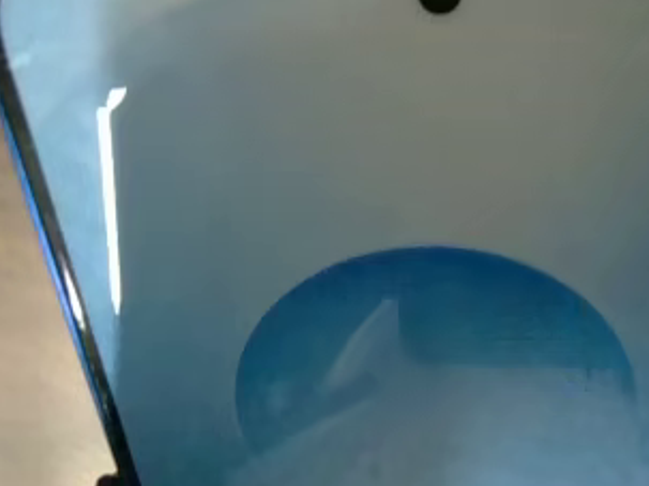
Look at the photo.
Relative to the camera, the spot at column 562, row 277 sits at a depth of 6.3 cm.
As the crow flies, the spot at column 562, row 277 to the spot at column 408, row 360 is 1.8 cm.
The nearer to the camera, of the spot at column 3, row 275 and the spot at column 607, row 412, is the spot at column 607, row 412.
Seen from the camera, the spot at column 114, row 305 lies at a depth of 7.2 cm.
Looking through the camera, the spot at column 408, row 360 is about 6.9 cm away.
